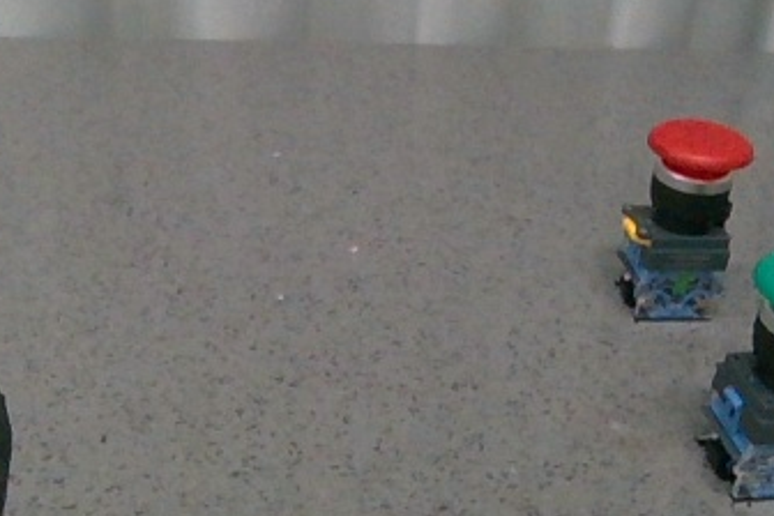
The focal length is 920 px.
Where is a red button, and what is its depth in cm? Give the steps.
Position in the image: (694, 146)
Opposite edges: (653, 149), (752, 149)
Size in pixels = 752 - 653 = 99 px
Actual size ≈ 3.6 cm
Depth = focal length × actual size / size in pixels = 920 × 3.6 / 99 = 33.5 cm
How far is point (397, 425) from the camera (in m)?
0.321
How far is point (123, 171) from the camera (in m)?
0.490
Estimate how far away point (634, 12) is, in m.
0.659
